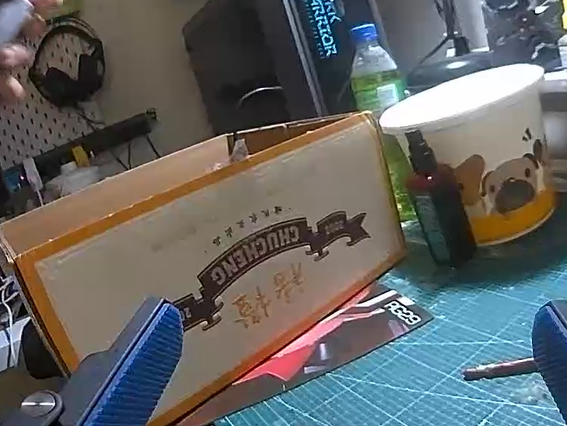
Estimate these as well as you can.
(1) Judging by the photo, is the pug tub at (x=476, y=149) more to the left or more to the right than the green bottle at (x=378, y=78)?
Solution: right
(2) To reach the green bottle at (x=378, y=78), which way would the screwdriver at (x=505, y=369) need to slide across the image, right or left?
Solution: left
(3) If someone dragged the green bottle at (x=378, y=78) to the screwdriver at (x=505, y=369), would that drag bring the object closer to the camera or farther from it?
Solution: closer
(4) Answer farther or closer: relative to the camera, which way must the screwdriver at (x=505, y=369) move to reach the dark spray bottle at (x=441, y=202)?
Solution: farther
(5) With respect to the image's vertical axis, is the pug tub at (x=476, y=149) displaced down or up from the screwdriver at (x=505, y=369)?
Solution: up
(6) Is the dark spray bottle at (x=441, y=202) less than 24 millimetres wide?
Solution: no
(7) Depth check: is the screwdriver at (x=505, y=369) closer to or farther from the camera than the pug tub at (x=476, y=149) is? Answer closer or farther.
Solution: closer
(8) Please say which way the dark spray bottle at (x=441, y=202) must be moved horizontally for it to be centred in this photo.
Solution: left
